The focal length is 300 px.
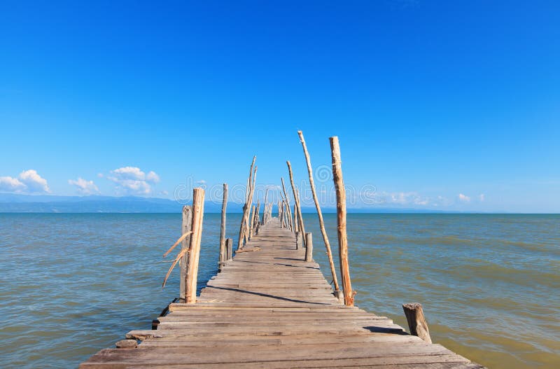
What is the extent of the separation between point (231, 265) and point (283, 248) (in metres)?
4.19

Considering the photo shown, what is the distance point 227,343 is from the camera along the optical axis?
3176 mm

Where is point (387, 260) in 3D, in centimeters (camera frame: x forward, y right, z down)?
(1612, 570, 401)

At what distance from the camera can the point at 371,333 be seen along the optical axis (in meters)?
3.54

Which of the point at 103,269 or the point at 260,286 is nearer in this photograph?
the point at 260,286

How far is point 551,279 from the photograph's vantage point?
39.4 feet

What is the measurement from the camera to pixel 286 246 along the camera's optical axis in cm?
1394

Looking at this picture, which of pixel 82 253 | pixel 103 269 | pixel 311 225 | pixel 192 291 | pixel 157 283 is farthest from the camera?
pixel 311 225

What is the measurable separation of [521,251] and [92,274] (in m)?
24.5

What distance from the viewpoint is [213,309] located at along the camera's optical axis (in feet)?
15.0

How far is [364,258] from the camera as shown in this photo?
55.1 ft

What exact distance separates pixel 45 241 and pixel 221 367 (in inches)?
1079

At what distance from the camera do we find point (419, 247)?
21.7 m

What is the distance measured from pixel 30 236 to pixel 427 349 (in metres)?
34.8

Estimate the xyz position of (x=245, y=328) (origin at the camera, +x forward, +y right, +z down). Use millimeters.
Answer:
(3611, -412, 1714)

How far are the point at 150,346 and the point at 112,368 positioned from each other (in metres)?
0.45

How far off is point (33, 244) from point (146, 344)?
2463 centimetres

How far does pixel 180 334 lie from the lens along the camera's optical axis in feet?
11.2

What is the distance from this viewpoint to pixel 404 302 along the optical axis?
893 centimetres

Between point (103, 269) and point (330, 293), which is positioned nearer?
point (330, 293)

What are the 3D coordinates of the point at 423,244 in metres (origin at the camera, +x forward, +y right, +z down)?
(23.89, 11.31, 4.68)

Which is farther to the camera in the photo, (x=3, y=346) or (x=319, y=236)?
(x=319, y=236)

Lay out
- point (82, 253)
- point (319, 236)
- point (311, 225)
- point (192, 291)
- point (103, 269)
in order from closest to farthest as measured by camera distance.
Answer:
point (192, 291)
point (103, 269)
point (82, 253)
point (319, 236)
point (311, 225)
